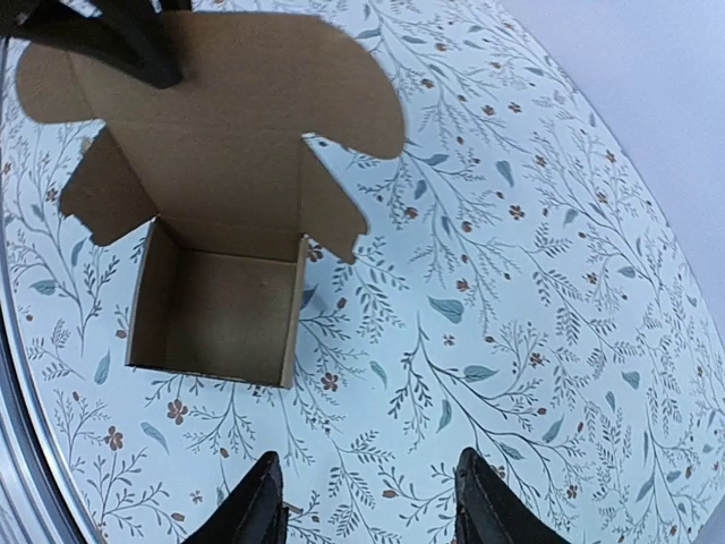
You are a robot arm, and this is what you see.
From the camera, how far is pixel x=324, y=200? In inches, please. about 7.8 in
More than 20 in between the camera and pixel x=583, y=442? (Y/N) N
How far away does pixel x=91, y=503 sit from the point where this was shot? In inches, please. about 8.8 in
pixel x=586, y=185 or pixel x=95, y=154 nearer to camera pixel x=95, y=154
